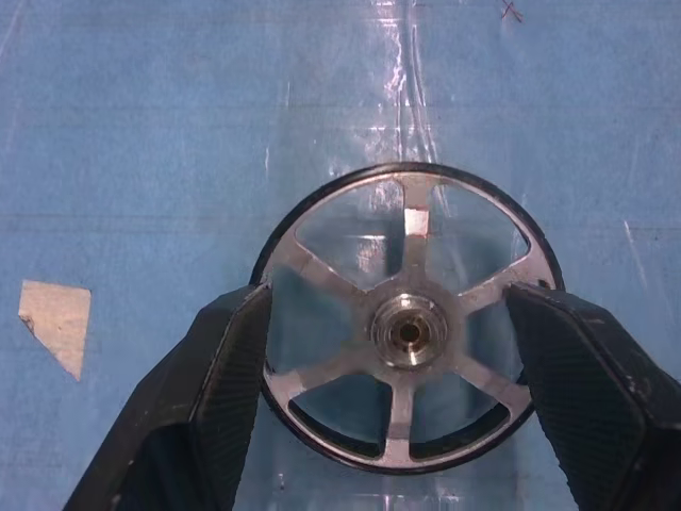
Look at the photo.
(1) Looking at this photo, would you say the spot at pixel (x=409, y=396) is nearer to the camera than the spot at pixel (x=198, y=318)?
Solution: No.
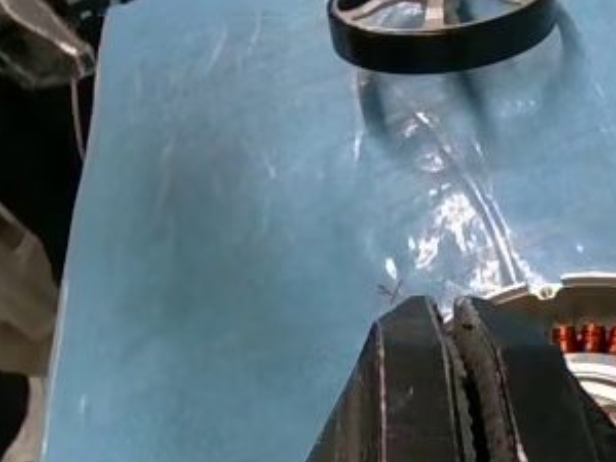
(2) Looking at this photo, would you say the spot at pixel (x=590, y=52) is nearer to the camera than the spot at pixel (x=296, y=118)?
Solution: Yes.
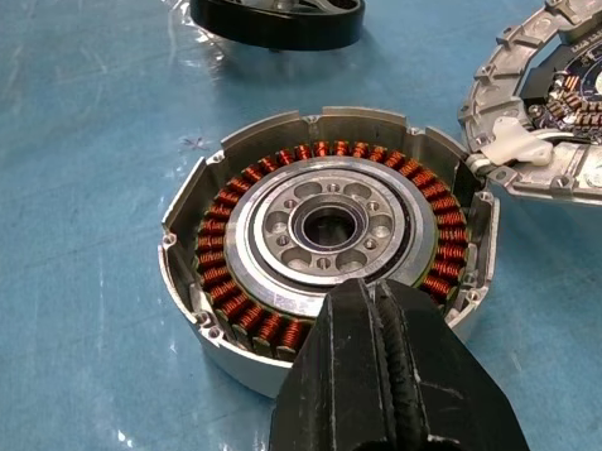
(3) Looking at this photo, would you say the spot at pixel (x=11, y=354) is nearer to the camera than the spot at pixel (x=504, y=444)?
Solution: No.
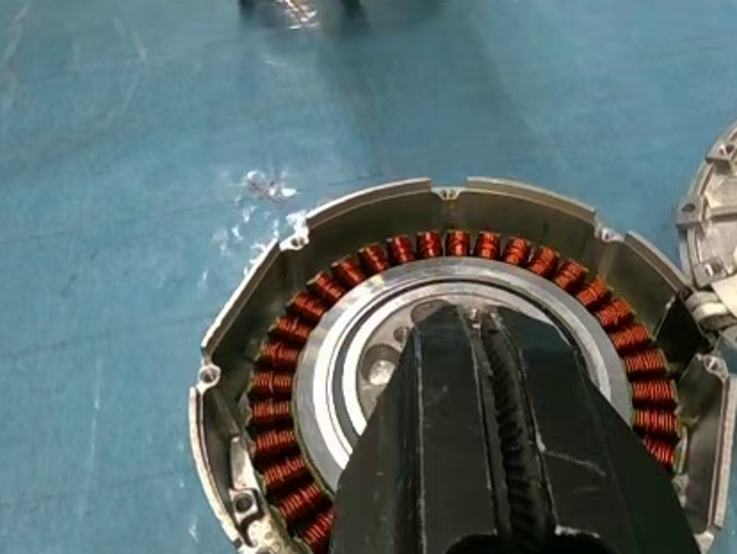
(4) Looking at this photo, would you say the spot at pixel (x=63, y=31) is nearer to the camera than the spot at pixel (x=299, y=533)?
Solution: No.
